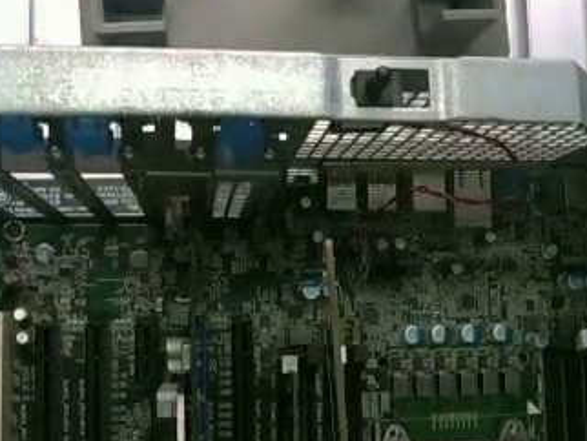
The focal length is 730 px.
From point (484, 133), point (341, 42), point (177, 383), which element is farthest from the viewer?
point (341, 42)

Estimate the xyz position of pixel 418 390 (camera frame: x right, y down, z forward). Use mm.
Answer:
(55, 75, 315)

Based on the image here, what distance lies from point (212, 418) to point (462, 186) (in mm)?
146

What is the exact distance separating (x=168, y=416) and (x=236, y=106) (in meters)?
0.175

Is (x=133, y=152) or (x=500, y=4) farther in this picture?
(x=500, y=4)

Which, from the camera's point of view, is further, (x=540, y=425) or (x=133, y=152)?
(x=540, y=425)

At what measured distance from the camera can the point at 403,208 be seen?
313 mm

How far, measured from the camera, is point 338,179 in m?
0.312

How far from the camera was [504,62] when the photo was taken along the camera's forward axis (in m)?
0.184

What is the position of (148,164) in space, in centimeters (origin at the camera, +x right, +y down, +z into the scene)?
(-4.2, -1.6, 21.0)

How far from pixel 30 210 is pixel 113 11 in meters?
0.100

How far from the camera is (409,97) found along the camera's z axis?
18.1 cm

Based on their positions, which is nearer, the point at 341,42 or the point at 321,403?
the point at 321,403

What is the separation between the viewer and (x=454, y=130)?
198 millimetres

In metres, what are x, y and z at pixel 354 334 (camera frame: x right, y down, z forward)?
(0.027, 0.051, 0.321)

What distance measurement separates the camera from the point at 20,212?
11.46 inches

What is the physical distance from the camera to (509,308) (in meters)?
0.332

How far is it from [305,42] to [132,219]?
4.68 inches

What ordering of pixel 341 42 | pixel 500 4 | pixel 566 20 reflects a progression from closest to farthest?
pixel 500 4 < pixel 341 42 < pixel 566 20

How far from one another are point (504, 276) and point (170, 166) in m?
0.186

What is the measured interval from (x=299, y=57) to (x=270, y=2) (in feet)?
0.604

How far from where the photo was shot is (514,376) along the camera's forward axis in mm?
322

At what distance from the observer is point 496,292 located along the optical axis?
1.091 feet
